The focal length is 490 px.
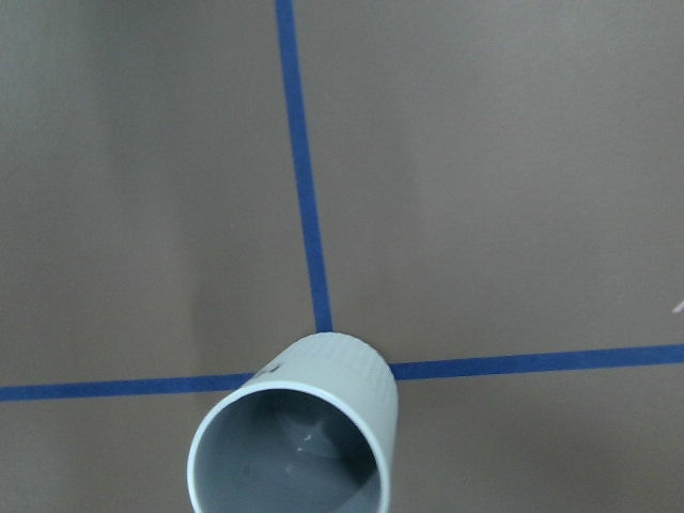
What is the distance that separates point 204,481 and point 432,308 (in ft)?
0.501

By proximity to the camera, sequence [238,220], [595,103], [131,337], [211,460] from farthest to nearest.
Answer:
1. [131,337]
2. [238,220]
3. [595,103]
4. [211,460]

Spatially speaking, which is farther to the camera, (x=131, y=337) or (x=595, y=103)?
(x=131, y=337)

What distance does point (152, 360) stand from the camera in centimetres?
32.9

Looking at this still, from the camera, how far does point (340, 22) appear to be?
0.288 metres

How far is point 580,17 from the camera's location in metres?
0.265

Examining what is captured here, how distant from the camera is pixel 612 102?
0.871 feet

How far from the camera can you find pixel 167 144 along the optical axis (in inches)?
12.33

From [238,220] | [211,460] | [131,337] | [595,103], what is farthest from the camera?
[131,337]

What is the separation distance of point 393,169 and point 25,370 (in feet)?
0.961

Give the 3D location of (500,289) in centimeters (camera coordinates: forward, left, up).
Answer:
(28.5, -9.1, -2.0)

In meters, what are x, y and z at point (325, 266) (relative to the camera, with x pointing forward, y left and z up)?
(0.302, 0.011, -0.007)

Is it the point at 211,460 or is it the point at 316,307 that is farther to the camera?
the point at 316,307

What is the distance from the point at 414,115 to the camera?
0.285m

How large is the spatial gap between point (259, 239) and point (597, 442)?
23.2 cm

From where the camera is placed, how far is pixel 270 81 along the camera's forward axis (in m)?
0.297

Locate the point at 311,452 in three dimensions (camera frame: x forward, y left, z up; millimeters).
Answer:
(288, 19, -115)

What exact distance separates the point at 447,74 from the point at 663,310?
0.580 ft

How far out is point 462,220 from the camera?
0.937 feet

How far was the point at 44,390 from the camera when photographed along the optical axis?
347 millimetres

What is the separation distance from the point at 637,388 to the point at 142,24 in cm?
36.5

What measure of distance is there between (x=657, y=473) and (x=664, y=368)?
6.2 centimetres

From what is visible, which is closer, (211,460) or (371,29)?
(211,460)
